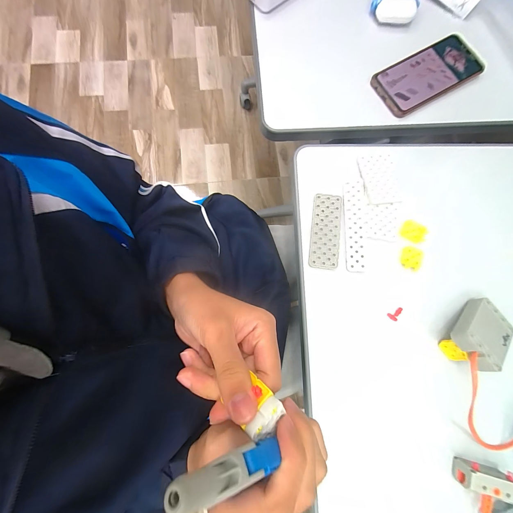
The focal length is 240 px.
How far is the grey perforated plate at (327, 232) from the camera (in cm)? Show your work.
Endpoints: (328, 194), (322, 269)
True span ≈ 9.7 cm
Apparent span = √((328 - 322)² + (269 - 194)²) = 75 px
Distance = focal length × true span / apparent span = 240 × 9.7 / 75 = 31.0 cm
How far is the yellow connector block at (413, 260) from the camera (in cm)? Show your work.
Endpoints: (411, 246), (411, 270)
True span ≈ 3.2 cm
Apparent span = 270 - 246 = 24 px
Distance = focal length × true span / apparent span = 240 × 3.2 / 24 = 32.0 cm
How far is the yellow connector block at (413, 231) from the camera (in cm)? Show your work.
Endpoints: (401, 226), (425, 237)
True span ≈ 3.5 cm
Apparent span = √((425 - 401)² + (237 - 226)²) = 26 px
Distance = focal length × true span / apparent span = 240 × 3.5 / 26 = 32.3 cm
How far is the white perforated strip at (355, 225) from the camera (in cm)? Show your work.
Endpoints: (353, 179), (355, 272)
True span ≈ 12.1 cm
Apparent span = √((355 - 353)² + (272 - 179)²) = 93 px
Distance = focal length × true span / apparent span = 240 × 12.1 / 93 = 31.2 cm
